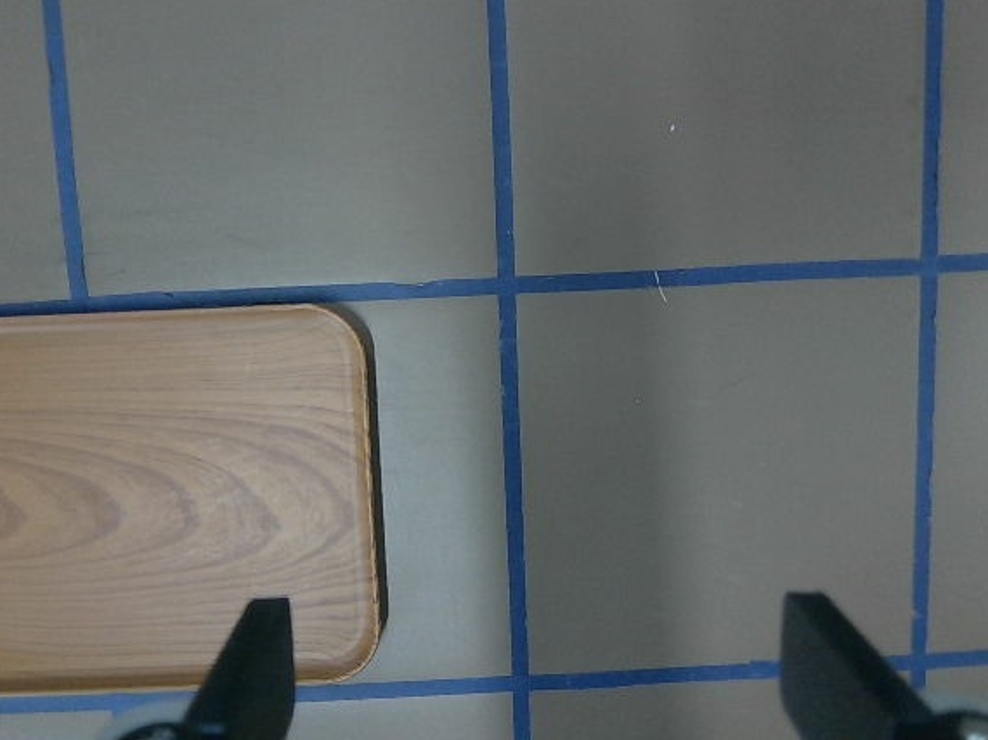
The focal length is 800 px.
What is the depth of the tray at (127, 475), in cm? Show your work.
Real size ~ 22.3 cm
Edge pixels: (132, 314), (148, 686)
Size in pixels = sqrt((148 - 132)**2 + (686 - 314)**2) = 372 px
Distance from the camera = focal length * real size / size in pixels = 800 * 22.3 / 372 = 48.0 cm
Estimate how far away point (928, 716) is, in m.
0.11
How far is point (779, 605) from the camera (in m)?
0.48
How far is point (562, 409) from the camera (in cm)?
46.4
